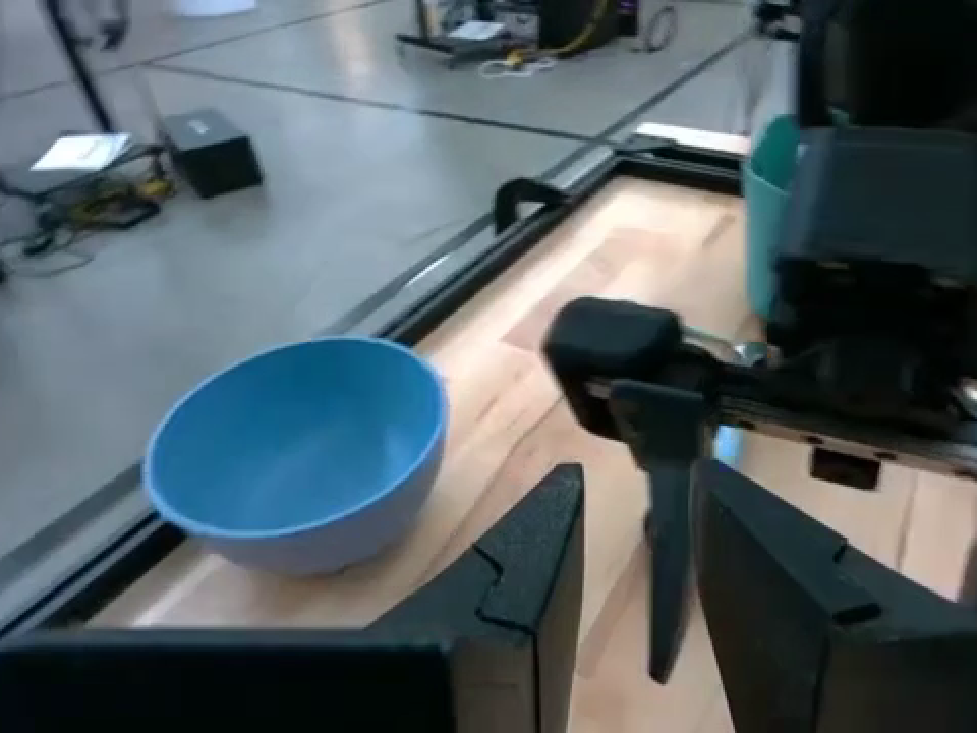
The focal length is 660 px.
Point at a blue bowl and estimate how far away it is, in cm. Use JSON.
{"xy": [294, 455], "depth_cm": 39.9}
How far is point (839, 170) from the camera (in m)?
0.142
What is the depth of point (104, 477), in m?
1.620
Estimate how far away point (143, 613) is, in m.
0.336
